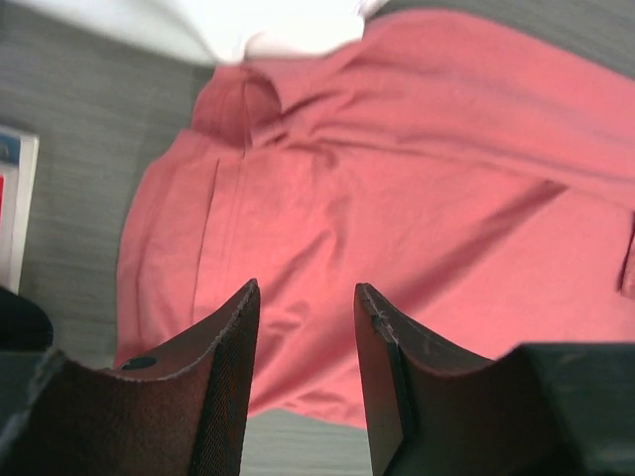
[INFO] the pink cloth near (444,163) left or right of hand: right
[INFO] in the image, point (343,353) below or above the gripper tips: below
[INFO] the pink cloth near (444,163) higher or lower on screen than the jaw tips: higher
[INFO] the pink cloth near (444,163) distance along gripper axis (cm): 16
